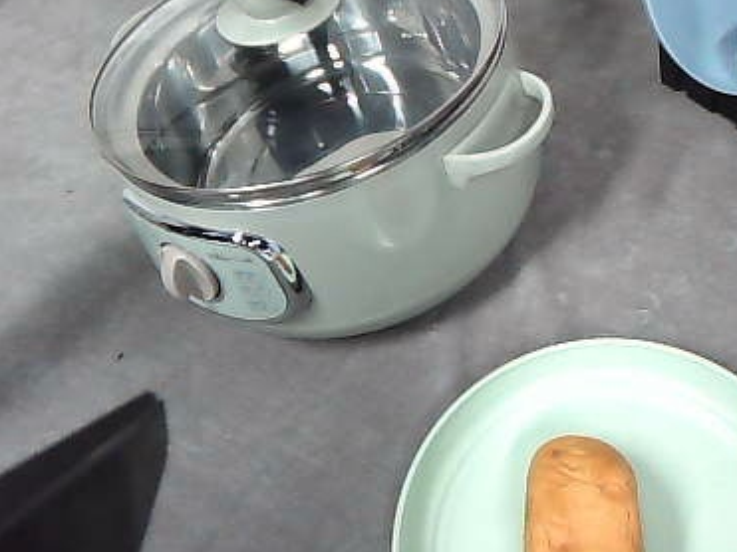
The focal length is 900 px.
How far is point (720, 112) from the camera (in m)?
0.598
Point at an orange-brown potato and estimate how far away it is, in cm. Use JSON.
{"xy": [585, 539], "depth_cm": 37.9}
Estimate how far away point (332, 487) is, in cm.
47.7
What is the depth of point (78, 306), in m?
0.602
